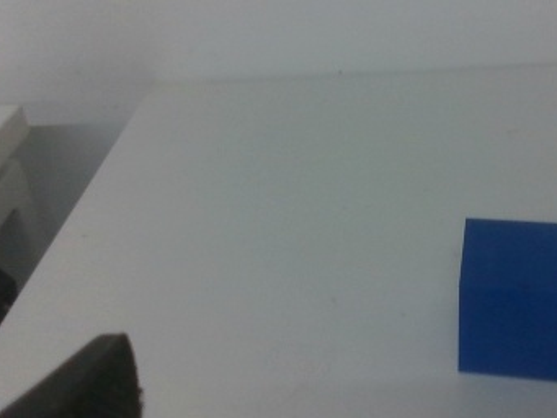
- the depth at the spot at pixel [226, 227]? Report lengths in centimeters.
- 46.1 cm
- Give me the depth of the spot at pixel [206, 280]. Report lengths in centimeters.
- 41.9 cm
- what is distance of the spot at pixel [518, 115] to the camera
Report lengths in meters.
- 0.538 m
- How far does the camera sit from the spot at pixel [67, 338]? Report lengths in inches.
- 15.5 in
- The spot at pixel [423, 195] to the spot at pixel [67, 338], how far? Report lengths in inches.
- 8.8 in
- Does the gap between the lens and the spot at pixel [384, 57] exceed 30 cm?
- Yes
